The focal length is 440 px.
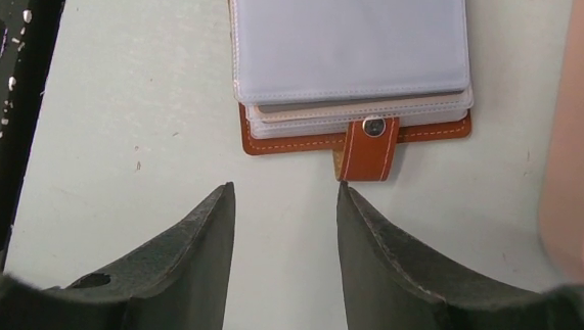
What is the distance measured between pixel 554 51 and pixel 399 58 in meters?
0.07

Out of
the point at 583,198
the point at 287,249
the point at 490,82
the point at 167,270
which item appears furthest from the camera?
the point at 287,249

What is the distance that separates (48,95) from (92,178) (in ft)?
0.15

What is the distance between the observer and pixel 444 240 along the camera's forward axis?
211 mm

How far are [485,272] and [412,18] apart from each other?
0.409 feet

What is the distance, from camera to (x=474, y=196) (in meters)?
0.21

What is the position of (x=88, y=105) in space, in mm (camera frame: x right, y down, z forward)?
(-99, -29, 211)

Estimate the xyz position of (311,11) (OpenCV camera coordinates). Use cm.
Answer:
(0.8, -6.3, 17.7)

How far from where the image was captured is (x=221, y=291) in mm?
117

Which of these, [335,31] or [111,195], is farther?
[111,195]

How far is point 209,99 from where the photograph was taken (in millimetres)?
207

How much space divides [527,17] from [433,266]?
154 mm

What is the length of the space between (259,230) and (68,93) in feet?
0.38

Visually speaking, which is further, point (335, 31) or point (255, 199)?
point (255, 199)

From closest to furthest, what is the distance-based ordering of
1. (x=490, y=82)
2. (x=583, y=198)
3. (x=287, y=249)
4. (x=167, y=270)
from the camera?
1. (x=167, y=270)
2. (x=583, y=198)
3. (x=490, y=82)
4. (x=287, y=249)

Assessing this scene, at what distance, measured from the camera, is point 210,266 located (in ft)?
0.32

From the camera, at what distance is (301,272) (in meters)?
0.22

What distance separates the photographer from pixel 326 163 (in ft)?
0.69

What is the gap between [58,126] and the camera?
0.21 m

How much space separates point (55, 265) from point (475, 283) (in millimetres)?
220

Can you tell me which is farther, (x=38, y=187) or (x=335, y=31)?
(x=38, y=187)

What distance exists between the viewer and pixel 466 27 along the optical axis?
192mm

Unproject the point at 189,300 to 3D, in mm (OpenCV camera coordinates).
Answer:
(-18, 24, 79)
